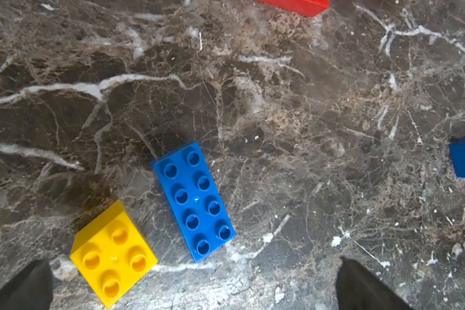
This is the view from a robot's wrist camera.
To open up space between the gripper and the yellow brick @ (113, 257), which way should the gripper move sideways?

right

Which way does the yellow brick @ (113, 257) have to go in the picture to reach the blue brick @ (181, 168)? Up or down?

up

